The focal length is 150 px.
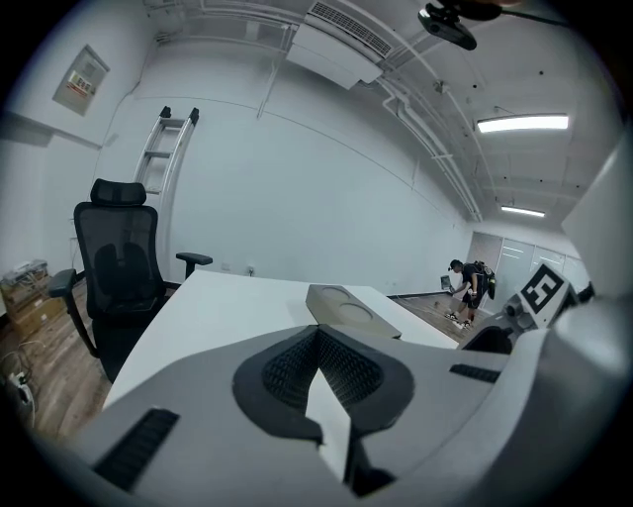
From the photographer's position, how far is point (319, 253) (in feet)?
6.191

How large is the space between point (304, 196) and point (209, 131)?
128.3 centimetres

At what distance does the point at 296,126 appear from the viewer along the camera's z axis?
1.419m

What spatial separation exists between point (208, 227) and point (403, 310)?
176.3 cm

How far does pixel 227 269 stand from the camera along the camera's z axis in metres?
1.531

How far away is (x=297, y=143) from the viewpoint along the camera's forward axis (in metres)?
1.474

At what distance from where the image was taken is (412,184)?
7.619ft

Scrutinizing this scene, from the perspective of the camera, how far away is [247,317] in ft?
1.035

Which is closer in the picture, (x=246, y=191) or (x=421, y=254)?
(x=246, y=191)

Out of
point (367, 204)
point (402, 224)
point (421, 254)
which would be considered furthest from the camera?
point (421, 254)

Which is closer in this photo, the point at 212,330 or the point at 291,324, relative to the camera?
the point at 212,330

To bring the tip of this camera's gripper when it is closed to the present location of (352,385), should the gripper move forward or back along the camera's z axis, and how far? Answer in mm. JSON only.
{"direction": "back", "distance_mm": 44}

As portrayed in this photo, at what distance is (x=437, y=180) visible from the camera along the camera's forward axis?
8.640 feet

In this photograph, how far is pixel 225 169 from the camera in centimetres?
127.5

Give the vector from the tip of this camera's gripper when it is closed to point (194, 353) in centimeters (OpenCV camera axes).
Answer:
(-20.9, 11.2, 6.6)

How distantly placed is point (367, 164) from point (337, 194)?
2.248 feet

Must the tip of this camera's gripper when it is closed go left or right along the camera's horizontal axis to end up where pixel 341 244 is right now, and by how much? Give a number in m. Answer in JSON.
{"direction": "right", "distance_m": 0.326}

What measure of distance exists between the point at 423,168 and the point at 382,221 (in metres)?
1.644

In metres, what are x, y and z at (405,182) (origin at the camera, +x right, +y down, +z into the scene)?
(1.527, -1.206, 2.233)

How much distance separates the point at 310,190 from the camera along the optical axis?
5.440 ft

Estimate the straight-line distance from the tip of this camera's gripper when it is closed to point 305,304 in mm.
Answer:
353

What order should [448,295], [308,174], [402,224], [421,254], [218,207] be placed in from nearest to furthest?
1. [218,207]
2. [308,174]
3. [402,224]
4. [421,254]
5. [448,295]

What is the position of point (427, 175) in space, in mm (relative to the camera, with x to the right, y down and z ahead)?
(2283, -1577, 2463)

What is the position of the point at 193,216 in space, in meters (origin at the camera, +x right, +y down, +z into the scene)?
(-1.270, -0.371, 1.263)

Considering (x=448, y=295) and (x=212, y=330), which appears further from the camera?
(x=448, y=295)

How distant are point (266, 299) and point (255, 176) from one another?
1447mm

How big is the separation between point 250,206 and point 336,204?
102.0 cm
